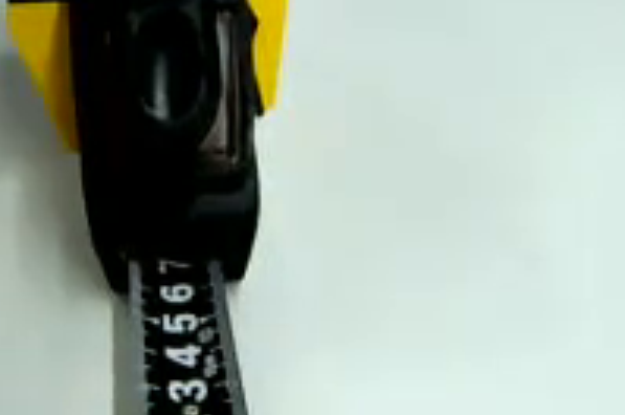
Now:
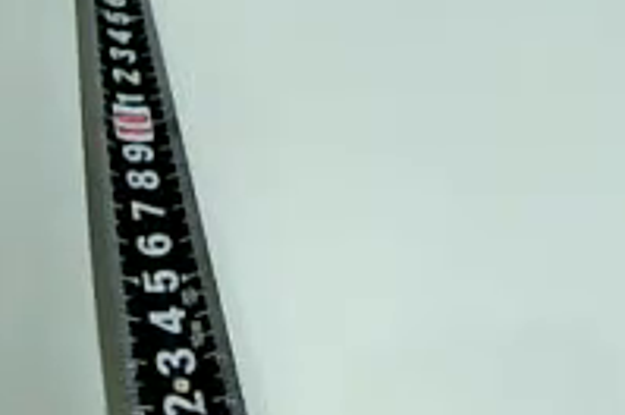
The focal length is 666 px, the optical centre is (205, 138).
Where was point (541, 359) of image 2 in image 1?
out of view
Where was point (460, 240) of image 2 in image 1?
out of view
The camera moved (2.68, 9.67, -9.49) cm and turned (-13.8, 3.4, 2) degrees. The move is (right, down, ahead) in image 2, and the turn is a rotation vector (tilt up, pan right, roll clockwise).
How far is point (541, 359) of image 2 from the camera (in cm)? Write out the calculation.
Same point in image 1: out of view, so can't triangulate
Depth ≈ 13.7 cm
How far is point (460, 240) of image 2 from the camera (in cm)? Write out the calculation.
Same point in image 1: out of view, so can't triangulate
Depth ≈ 16.2 cm
